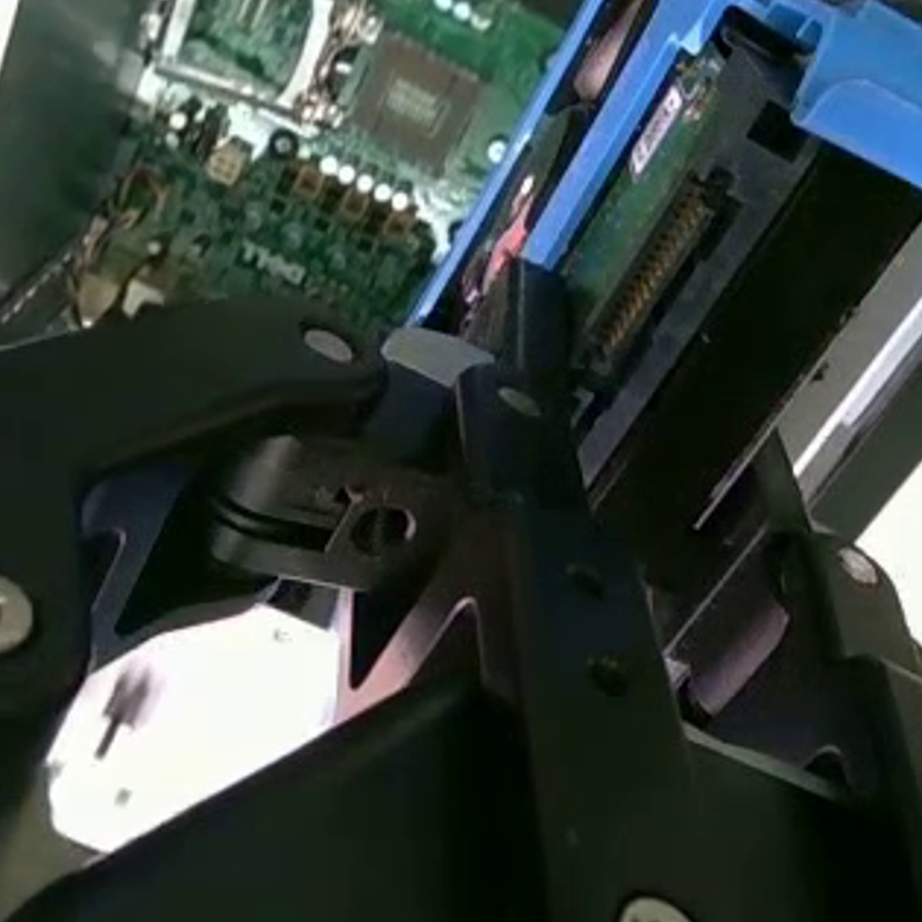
The processor chip at column 414, row 103 — how wide is it in reality? 4.0 centimetres
